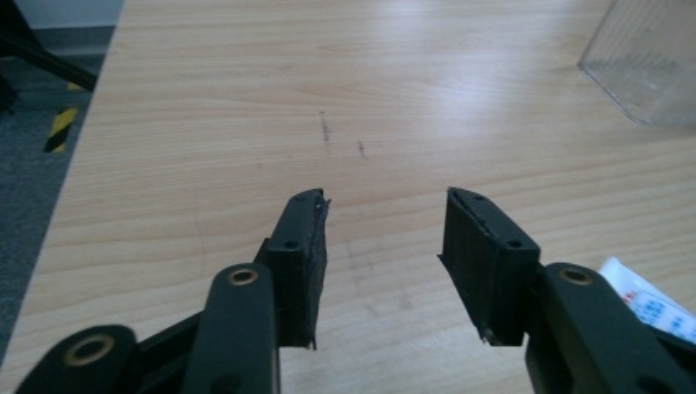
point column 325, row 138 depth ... 23.7 centimeters
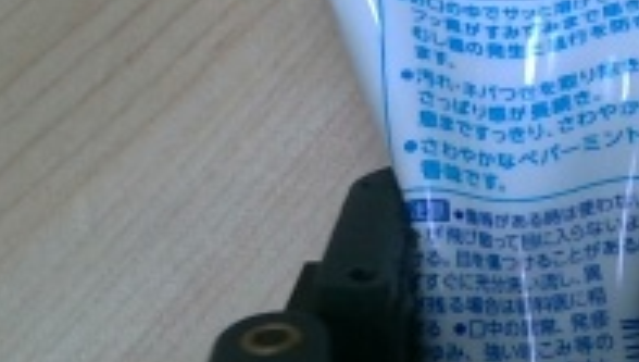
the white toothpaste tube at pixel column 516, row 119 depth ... 8.4 centimeters
